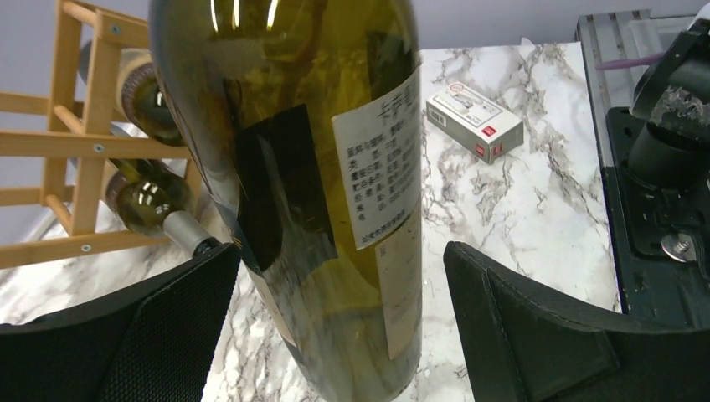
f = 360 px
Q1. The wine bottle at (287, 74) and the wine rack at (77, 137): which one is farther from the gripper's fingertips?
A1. the wine rack

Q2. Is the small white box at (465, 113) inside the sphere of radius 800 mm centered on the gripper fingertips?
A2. yes

